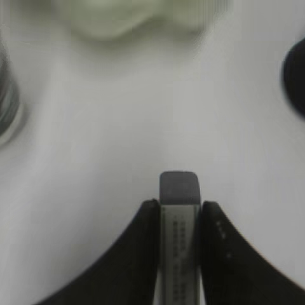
distance from the grey eraser at pixel column 179, row 222 to point column 91, row 32: 19.2 centimeters
front-most of point column 274, row 236, point column 178, row 187: point column 178, row 187
extra depth of the grey eraser at pixel column 179, row 222 over point column 125, row 295: 4.0 centimeters
point column 207, row 185 depth from viewpoint: 25.4 centimeters
point column 91, row 32 depth (from camera): 24.7 centimeters
estimated depth of point column 257, row 152: 27.1 centimeters
depth at point column 168, row 63: 26.2 centimeters
